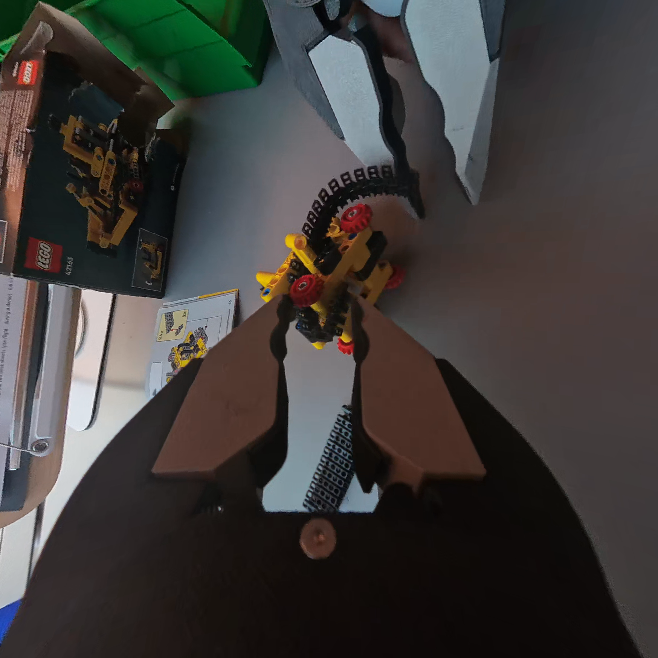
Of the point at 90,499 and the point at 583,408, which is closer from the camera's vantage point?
the point at 90,499

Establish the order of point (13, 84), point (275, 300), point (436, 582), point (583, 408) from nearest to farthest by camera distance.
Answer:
point (436, 582) < point (275, 300) < point (583, 408) < point (13, 84)

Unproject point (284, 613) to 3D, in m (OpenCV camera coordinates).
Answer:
(-0.006, 0.040, 0.042)

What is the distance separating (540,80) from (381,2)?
0.329 feet

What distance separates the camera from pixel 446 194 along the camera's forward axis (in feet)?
0.615

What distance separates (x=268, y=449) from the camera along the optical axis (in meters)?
0.070

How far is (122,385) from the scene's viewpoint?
32.6 cm

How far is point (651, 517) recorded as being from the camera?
141 millimetres

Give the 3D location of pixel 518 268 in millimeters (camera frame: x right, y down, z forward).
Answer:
(103, -33, 169)

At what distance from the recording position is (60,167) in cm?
20.1

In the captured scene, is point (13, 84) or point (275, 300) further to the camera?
point (13, 84)

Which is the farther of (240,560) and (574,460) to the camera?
(574,460)

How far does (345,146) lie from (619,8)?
15.2 cm

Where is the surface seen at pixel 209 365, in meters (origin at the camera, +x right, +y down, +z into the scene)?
(-0.036, 0.011, 0.090)

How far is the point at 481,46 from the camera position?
117 millimetres

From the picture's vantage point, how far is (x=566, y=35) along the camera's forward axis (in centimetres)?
16.4

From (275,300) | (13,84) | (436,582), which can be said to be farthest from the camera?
(13,84)

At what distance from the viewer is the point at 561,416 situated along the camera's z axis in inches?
6.21

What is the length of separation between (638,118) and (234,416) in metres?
0.225

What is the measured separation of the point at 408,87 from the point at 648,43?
0.116m

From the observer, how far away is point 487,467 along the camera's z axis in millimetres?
65

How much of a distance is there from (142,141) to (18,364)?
0.218 meters

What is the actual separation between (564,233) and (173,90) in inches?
13.97
